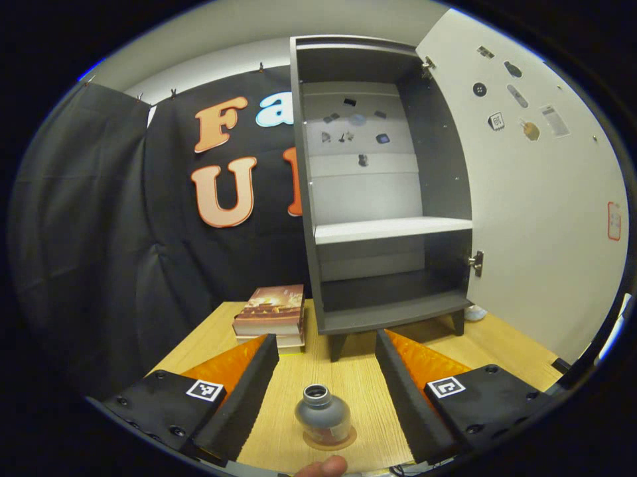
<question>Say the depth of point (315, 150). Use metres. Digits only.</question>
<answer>0.629</answer>
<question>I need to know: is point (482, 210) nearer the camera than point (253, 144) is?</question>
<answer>yes</answer>
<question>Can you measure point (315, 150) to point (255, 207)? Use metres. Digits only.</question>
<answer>0.360</answer>
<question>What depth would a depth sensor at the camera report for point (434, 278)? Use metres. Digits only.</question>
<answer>0.529</answer>
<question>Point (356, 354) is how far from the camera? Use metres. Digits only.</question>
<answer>0.446</answer>
